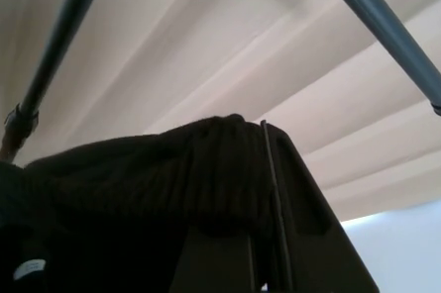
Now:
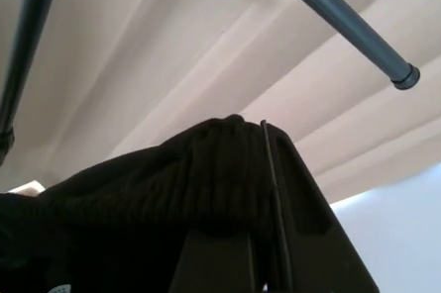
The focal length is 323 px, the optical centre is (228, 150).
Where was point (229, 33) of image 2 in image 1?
[258, 39]
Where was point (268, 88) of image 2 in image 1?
[289, 98]
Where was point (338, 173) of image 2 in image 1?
[348, 190]
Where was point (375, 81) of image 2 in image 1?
[399, 100]
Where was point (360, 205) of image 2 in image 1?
[367, 226]
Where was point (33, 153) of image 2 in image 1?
[48, 140]
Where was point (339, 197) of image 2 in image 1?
[347, 216]
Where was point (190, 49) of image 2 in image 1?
[217, 52]
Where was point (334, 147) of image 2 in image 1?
[349, 164]
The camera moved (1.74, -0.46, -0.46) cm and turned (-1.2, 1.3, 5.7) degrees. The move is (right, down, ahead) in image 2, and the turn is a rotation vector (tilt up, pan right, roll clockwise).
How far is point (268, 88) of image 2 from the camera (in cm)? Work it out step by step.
Same point in image 1: (289, 98)
Lens distortion: small
Corrected for the turn = (289, 98) rotated by (1.2, -1.3, -5.7) degrees = (276, 86)
Parallax in x = 276 − 268 = 8 px, too small to triangulate
Estimated depth ≈ 66.6 cm
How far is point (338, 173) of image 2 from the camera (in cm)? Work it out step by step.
Same point in image 1: (348, 190)
Lens distortion: small
Corrected for the turn = (348, 190) rotated by (1.2, -1.3, -5.7) degrees = (343, 171)
Parallax in x = 343 − 338 = 5 px, too small to triangulate
Estimated depth ≈ 96.2 cm
